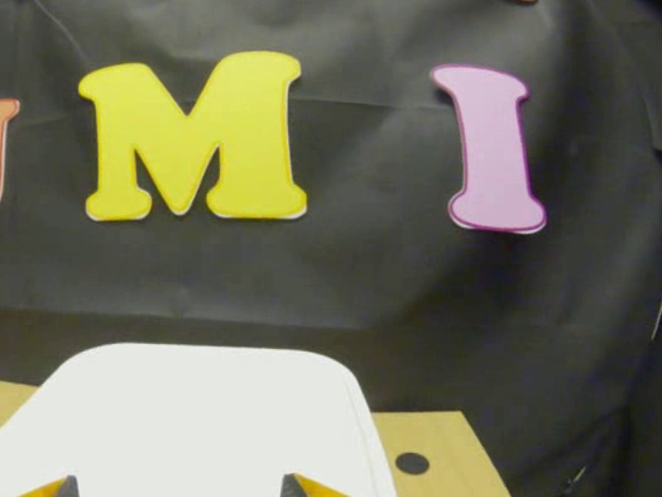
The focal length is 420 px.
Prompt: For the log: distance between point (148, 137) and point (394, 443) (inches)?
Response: 26.1

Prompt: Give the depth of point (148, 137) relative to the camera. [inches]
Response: 22.1

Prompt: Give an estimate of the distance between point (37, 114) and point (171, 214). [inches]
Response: 13.2

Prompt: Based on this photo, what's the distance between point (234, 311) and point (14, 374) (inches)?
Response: 19.6

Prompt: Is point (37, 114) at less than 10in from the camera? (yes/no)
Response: No.

